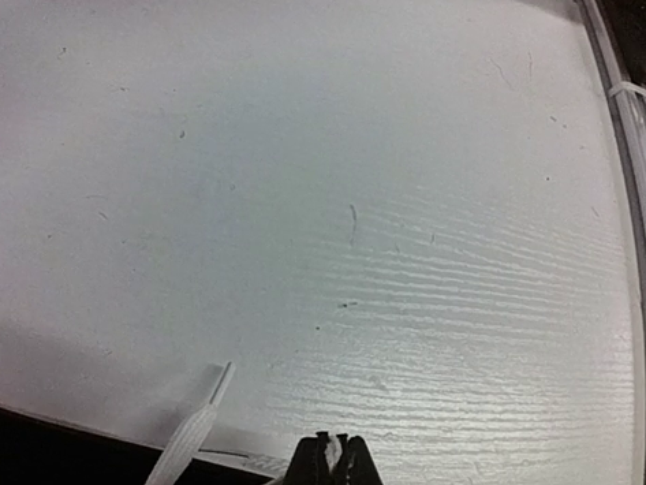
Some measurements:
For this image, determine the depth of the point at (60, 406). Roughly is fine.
130 mm.

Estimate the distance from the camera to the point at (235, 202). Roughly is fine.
168 mm.

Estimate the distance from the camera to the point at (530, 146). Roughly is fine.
209 mm.

